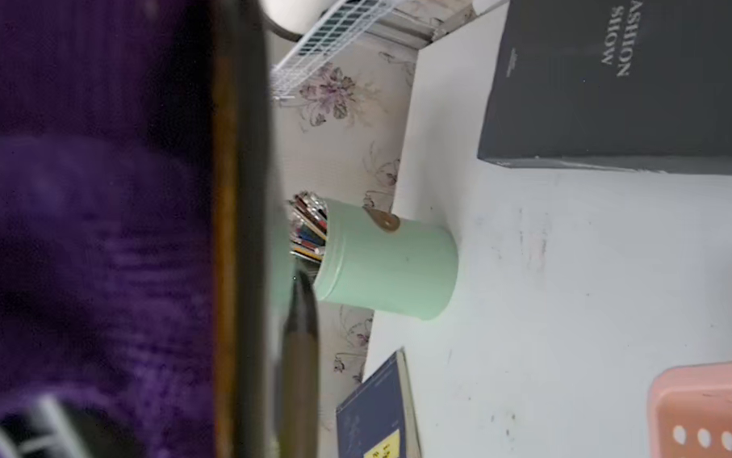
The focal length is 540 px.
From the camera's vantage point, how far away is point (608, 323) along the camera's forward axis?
0.45m

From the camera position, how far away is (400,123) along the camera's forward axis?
33.97 inches

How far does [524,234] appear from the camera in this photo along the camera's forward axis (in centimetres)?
55.1

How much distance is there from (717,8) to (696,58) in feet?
0.09

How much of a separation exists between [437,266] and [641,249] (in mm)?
222

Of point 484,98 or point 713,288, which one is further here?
point 484,98

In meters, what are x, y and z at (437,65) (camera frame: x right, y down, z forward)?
(0.089, -0.204, 0.760)

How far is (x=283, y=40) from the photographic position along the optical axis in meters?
0.46

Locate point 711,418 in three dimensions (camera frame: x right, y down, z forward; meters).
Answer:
(0.173, 0.091, 0.317)

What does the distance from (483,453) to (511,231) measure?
0.20 m

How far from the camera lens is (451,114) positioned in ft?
2.32

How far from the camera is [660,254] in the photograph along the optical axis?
425 mm

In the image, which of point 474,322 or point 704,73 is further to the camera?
point 474,322

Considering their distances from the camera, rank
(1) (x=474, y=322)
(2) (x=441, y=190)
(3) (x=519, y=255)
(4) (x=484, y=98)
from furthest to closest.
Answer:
(2) (x=441, y=190)
(4) (x=484, y=98)
(1) (x=474, y=322)
(3) (x=519, y=255)

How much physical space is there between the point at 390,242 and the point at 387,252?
11 mm

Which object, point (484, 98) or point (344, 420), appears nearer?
point (484, 98)

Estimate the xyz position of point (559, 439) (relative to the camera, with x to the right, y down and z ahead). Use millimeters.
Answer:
(149, 157, 471)

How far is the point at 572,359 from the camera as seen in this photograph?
474mm

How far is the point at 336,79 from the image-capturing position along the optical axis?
2.669ft

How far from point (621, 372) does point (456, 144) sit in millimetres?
324

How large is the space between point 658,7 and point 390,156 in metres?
0.47

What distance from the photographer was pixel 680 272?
16.12 inches

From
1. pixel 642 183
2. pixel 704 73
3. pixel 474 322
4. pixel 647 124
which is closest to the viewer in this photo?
pixel 704 73
